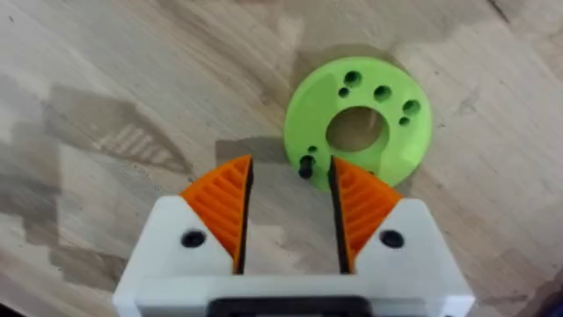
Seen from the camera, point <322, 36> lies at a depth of 19 centimetres.
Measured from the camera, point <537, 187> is 22 centimetres away.
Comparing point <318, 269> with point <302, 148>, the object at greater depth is point <318, 269>.
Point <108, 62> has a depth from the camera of 20 centimetres.
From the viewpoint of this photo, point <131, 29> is 19 centimetres away.
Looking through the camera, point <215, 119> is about 21 centimetres away.
